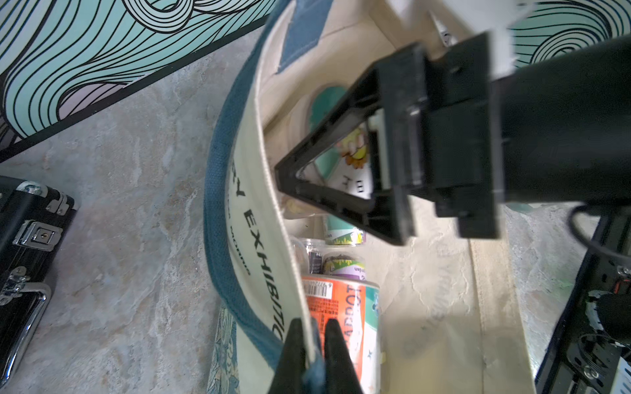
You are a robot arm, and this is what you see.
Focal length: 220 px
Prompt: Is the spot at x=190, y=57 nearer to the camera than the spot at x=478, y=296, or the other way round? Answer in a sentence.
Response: The spot at x=478, y=296 is nearer the lens.

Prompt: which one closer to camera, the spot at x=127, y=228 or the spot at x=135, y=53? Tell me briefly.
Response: Closer: the spot at x=127, y=228

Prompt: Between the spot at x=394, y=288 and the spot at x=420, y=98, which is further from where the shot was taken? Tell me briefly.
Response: Looks like the spot at x=394, y=288.

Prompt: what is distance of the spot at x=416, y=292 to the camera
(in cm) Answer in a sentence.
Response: It's 26.1 cm away.

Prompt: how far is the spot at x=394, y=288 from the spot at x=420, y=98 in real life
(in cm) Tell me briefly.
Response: Around 23.4 cm, point to point.

